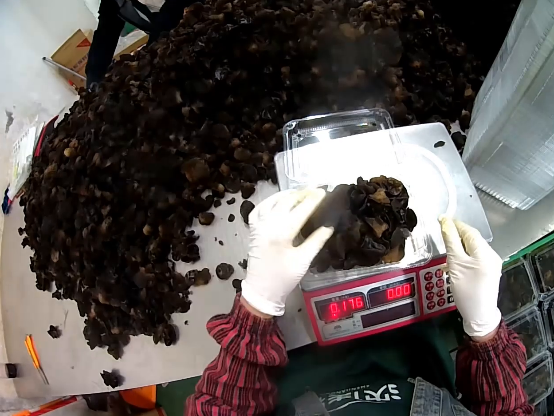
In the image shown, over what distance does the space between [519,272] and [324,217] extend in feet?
1.784

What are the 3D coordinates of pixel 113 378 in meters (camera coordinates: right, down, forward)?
(-0.424, 0.380, 0.477)

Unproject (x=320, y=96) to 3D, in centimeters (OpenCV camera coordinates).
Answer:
(8.0, -22.8, 51.8)

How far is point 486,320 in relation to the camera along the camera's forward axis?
0.697 feet

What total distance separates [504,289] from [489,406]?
1.194ft

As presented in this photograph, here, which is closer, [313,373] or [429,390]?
[429,390]

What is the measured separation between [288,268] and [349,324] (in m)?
0.172

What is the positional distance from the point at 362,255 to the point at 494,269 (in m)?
0.160

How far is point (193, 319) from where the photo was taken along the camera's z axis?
1.580ft

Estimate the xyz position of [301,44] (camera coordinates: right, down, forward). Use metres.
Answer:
(0.031, -0.312, 0.452)

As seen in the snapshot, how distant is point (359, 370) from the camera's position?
0.415m

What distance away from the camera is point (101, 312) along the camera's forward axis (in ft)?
1.659

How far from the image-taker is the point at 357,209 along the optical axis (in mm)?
313

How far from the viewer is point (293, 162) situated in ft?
1.349

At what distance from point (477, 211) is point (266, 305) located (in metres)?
0.330

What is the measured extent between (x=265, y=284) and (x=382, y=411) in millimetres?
195

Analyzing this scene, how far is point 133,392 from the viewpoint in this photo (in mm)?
1211

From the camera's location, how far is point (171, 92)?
0.521 metres

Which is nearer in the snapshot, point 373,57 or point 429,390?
point 429,390

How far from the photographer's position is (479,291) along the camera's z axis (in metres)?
0.213
